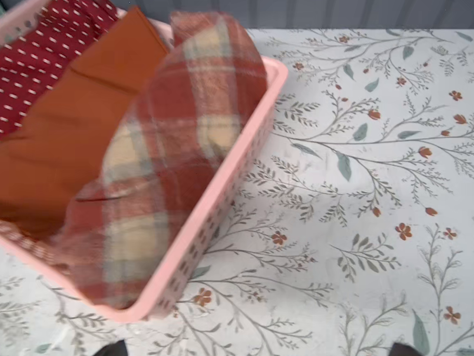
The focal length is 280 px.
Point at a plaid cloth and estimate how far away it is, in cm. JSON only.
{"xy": [183, 120], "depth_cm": 26.7}
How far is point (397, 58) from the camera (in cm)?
43.4
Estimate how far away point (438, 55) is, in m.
0.437
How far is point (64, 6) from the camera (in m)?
0.354
